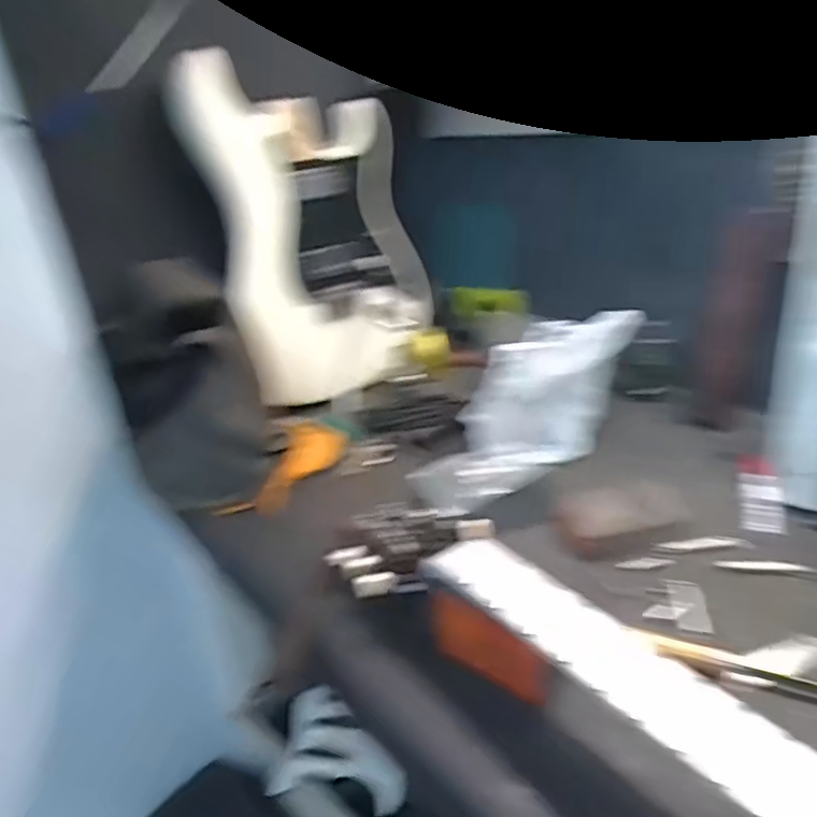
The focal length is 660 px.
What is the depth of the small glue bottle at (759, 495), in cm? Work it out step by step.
Edges: (758, 456), (763, 533)
Physical size: about 7.5 cm
Size in the image = sqrt((763 - 758)^2 + (533 - 456)^2) = 77 px
Distance = focal length * physical size / size in the image = 660 * 7.5 / 77 = 64.3 cm
